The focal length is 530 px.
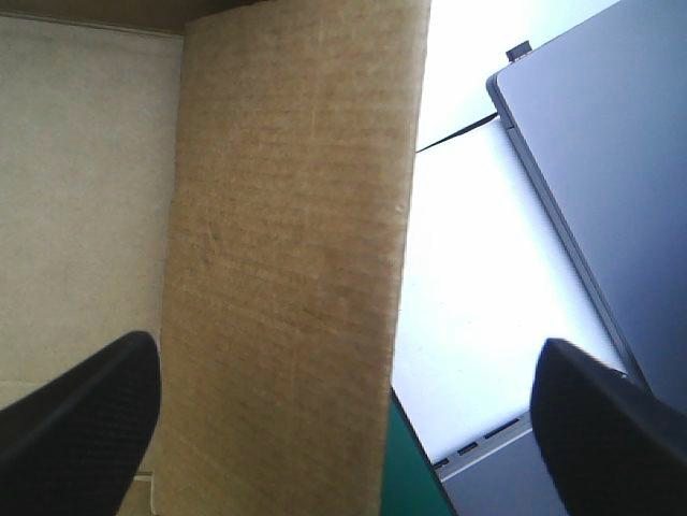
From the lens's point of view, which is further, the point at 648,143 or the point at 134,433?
the point at 648,143

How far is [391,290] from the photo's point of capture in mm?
126

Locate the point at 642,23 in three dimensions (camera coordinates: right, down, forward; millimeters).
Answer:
(138, -97, 247)

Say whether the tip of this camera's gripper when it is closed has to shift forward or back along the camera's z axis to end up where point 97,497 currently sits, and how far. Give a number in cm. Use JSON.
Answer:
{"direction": "back", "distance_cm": 2.7}

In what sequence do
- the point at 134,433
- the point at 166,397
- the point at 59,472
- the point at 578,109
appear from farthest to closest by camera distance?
the point at 578,109
the point at 166,397
the point at 134,433
the point at 59,472

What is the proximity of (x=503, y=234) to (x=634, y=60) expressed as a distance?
10.0cm

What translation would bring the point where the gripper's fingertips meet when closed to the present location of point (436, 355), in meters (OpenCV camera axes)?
(0.042, 0.024, 0.123)

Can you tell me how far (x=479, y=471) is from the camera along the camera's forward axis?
0.250 metres

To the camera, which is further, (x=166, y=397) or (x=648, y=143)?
(x=648, y=143)

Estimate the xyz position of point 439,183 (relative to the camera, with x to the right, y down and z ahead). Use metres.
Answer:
(0.044, -0.023, 0.241)

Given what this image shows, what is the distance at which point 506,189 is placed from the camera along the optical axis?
0.246 meters

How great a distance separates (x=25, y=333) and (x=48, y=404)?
0.149 m

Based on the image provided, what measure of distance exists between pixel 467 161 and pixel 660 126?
0.095m

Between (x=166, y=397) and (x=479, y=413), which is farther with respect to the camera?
(x=479, y=413)

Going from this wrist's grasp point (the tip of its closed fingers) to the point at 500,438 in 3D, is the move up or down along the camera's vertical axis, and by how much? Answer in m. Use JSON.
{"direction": "down", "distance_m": 0.064}

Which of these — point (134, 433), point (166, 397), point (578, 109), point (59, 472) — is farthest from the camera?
point (578, 109)

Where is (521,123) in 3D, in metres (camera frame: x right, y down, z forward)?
(0.080, -0.049, 0.240)

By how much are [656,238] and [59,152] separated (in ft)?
0.874

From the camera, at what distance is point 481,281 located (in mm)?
247

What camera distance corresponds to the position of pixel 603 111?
246 mm

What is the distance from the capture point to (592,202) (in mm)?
248

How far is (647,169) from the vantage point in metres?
0.252

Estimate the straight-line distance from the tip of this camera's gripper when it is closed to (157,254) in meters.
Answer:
0.124

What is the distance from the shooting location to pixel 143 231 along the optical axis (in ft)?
0.709

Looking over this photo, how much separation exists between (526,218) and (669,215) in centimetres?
7.1

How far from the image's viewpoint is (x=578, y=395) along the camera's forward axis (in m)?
0.102

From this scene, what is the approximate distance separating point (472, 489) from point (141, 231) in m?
0.190
